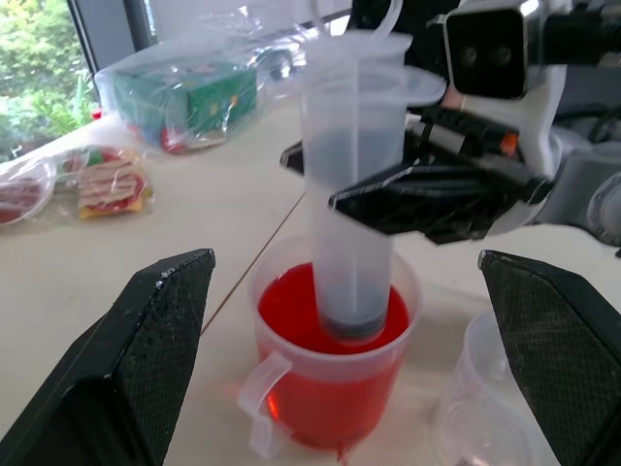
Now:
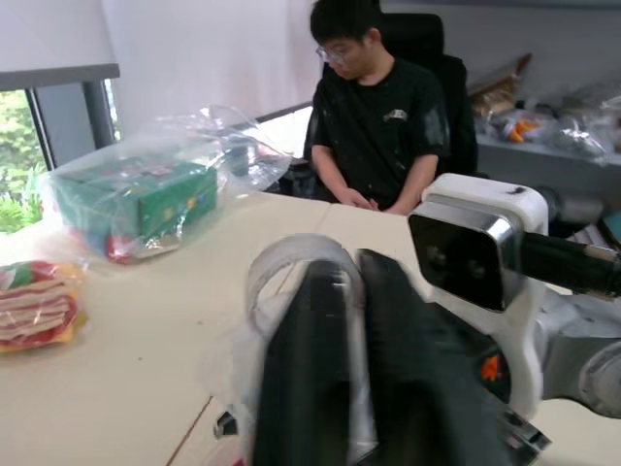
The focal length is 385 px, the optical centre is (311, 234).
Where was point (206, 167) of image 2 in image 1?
[247, 65]
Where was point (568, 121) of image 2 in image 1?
out of view
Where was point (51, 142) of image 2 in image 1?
[93, 48]
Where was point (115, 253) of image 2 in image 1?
[170, 143]
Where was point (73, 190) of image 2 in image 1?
[128, 85]
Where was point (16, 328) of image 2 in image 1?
[99, 196]
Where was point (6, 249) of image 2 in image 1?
[75, 141]
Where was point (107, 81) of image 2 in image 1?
out of view
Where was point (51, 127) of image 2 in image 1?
[94, 34]
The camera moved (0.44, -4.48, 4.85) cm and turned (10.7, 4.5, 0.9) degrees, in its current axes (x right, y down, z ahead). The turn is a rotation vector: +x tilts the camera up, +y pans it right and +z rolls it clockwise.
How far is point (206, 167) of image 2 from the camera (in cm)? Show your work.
Same point in image 1: (247, 65)
Lens distortion: small
With the camera's turn undone = (247, 65) rotated by (-10.7, -4.5, -0.9) degrees = (218, 144)
Shift in y = 144 − 167 = -23 px
Pixels from centre = 144 − 234 = -90 px
Depth = (focal length × move down − pixels from centre × move ahead) ÷ shift = (385 × (-4.48) − (-90) × 4.85) ÷ (-23) = (-1724.8 − (-436.5)) ÷ (-23) = -1288.3 ÷ (-23) = 56.0 cm
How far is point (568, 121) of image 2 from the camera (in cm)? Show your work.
Same point in image 1: out of view, so can't triangulate
Estimated depth ≈ 132.3 cm
